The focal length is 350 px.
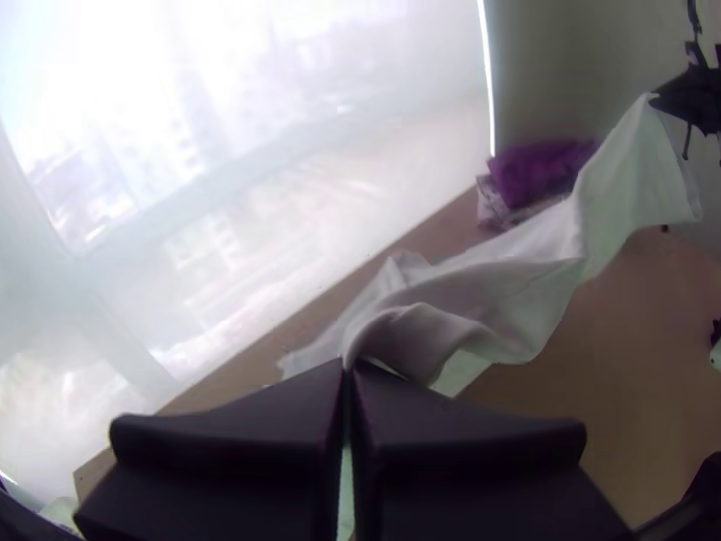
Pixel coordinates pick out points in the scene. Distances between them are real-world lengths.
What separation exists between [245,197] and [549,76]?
1.13 metres

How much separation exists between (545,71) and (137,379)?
1.57m

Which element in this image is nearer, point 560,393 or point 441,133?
point 560,393

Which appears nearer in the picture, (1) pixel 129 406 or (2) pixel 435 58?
(1) pixel 129 406

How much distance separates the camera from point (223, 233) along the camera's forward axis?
67.4 centimetres

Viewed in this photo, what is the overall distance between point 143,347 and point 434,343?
0.74 metres

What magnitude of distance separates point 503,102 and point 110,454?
148.5cm

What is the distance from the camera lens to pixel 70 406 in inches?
21.02

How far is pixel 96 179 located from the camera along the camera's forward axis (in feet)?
1.50

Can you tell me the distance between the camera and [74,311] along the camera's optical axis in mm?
501

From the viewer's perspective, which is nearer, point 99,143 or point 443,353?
point 443,353

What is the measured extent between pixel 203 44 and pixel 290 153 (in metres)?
0.30

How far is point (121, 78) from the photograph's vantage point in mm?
410

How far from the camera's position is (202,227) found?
0.64 m

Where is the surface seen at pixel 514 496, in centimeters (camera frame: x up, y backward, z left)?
(-3.0, -3.6, -2.1)

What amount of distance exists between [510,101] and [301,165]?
0.87m

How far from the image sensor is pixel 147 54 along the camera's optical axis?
1.376 ft

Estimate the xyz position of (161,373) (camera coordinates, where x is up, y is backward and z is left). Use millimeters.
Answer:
(-241, -690, 466)

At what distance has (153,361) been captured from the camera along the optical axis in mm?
667

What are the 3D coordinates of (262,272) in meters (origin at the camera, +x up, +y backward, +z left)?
(-0.003, -0.775, 0.225)

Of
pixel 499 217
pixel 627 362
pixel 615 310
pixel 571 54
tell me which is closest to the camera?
pixel 627 362

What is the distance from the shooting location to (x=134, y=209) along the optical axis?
0.53 meters

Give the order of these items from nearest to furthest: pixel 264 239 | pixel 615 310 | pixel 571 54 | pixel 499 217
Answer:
1. pixel 615 310
2. pixel 499 217
3. pixel 264 239
4. pixel 571 54
